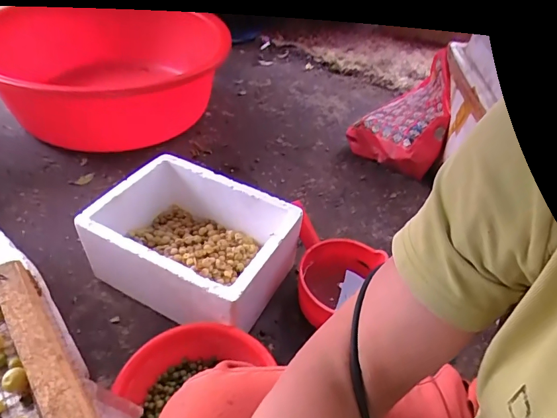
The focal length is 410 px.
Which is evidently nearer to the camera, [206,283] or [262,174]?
[206,283]

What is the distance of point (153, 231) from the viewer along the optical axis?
924mm

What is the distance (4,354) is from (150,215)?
552 millimetres

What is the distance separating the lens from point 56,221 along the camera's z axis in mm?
999

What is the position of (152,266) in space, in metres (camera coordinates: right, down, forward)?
(-0.214, 0.097, 0.703)

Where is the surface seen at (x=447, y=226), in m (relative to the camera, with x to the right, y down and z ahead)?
(0.098, 0.010, 0.239)

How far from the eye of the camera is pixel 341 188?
3.878ft

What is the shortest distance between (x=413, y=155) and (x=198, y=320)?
73.5cm

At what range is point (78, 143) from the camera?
134.8 cm

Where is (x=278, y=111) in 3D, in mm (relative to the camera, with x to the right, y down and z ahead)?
(-1, -355, 1501)

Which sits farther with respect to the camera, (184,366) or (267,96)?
(267,96)

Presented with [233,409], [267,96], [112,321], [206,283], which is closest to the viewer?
[233,409]

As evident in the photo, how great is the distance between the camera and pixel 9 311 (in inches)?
15.15

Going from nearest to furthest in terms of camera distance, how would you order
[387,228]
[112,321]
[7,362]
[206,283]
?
1. [7,362]
2. [206,283]
3. [112,321]
4. [387,228]

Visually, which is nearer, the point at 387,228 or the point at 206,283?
the point at 206,283

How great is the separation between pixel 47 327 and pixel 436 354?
329 millimetres

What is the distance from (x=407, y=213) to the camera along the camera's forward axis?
1.135 meters

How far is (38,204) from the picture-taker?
41.44 inches

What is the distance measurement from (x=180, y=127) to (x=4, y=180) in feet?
1.900

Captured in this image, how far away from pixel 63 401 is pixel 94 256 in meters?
0.511

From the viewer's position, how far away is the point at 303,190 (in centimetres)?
116.2

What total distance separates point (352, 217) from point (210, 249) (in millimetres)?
401

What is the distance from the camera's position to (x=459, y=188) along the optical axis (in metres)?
0.233
